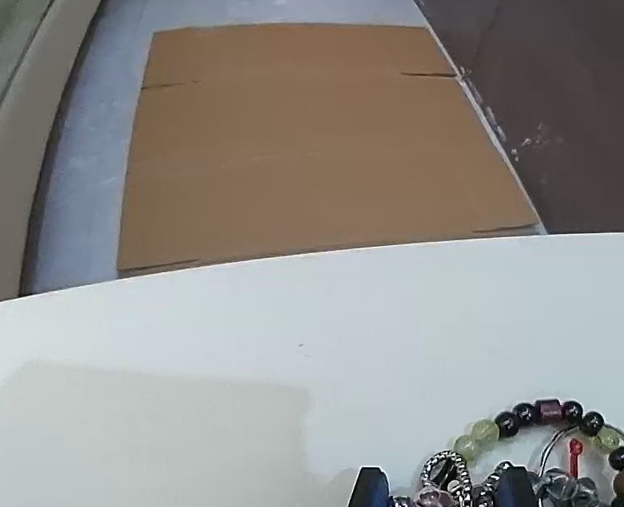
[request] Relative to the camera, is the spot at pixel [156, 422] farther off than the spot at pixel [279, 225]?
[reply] No.
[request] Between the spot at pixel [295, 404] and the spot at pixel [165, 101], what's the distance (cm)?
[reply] 89.5 cm.
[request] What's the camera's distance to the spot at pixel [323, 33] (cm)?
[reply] 109.8 cm.
